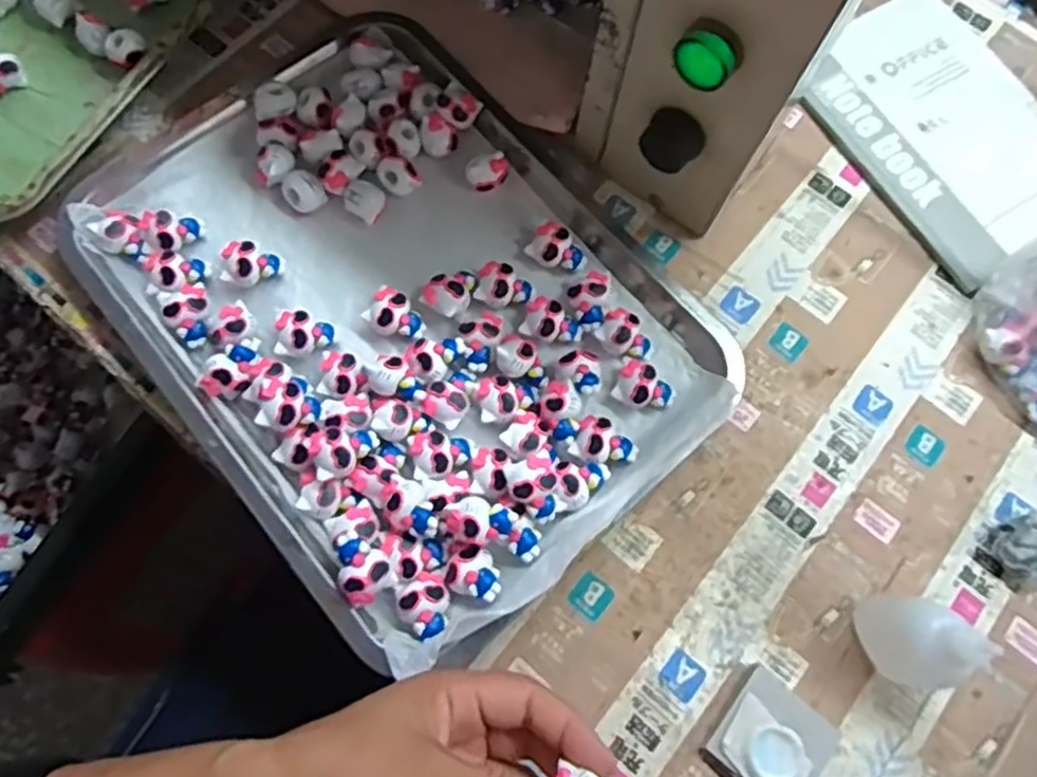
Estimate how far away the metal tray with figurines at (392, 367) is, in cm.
43.0
